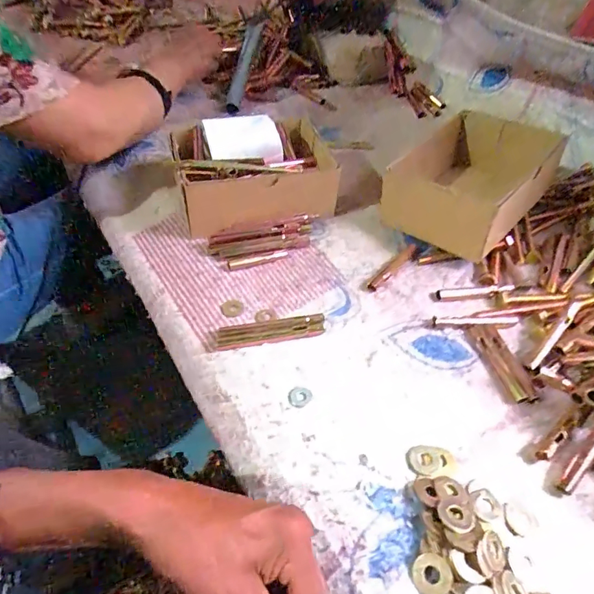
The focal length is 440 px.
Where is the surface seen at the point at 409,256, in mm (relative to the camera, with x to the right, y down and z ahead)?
(127, -45, 503)

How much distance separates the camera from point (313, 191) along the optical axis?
511mm

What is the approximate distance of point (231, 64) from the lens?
86.4cm

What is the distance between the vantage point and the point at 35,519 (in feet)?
0.78

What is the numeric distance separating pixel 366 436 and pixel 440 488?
6.5cm

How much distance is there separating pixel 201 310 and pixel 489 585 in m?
0.32

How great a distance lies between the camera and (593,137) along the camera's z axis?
2.036ft

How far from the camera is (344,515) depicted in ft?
1.06

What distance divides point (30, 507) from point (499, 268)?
48.7cm

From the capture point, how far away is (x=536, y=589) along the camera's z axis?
0.981ft

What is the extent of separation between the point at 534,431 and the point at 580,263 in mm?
240

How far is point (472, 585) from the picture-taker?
0.29 m

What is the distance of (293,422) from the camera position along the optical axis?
1.213ft

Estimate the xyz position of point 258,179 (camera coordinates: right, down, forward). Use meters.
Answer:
(-0.042, -0.127, 0.477)

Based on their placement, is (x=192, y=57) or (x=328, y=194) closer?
(x=328, y=194)

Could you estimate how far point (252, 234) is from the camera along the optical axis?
495 mm

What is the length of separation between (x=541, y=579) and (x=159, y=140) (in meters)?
0.61

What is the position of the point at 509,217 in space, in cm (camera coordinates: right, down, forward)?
(23.8, -8.9, 50.1)

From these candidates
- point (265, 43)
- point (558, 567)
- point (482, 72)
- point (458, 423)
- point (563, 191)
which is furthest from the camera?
point (265, 43)

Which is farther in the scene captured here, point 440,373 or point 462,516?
point 440,373

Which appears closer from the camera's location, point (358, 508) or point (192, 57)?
point (358, 508)

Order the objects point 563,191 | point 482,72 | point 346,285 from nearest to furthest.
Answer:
point 346,285, point 563,191, point 482,72

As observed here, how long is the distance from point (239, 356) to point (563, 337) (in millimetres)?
307
